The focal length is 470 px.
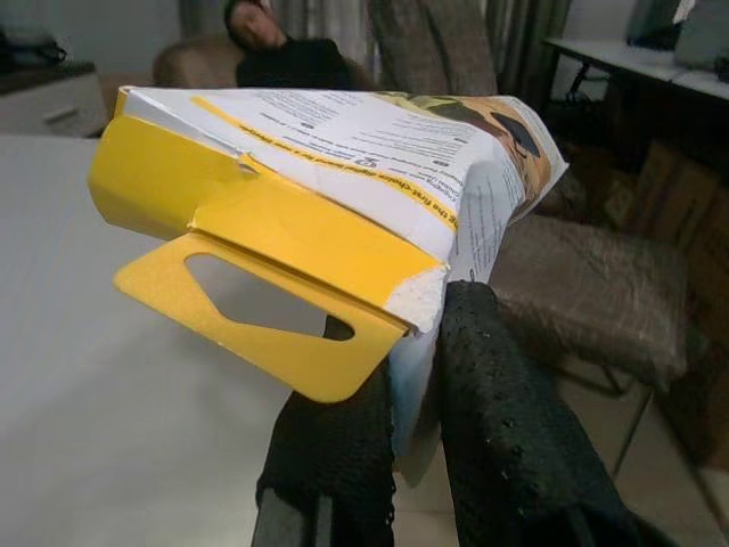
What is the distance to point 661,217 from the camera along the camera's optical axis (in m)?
1.137

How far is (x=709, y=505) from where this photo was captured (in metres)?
0.936

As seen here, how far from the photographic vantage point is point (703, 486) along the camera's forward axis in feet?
3.175

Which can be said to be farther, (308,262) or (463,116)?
(463,116)

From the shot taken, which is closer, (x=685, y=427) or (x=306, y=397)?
(x=306, y=397)

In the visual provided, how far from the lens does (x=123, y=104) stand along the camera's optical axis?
3.16 inches

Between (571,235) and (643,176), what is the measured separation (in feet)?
1.485

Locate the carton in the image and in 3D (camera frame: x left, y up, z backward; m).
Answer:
(341, 149), at (0.006, 0.026, -0.099)

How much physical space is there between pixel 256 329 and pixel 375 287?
1.9 centimetres

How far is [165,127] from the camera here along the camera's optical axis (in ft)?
0.268

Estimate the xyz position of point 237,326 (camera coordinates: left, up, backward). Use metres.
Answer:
(0.018, -0.007, -0.064)

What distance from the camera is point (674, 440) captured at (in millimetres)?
1051

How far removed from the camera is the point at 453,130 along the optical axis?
0.130 metres

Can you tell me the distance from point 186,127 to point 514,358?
66 mm

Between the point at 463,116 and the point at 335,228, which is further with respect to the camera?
the point at 463,116

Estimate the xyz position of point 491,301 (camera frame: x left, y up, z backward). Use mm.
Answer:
(-21, -5, -81)

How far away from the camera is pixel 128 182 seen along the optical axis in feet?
0.257

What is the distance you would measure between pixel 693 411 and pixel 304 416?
1183 mm
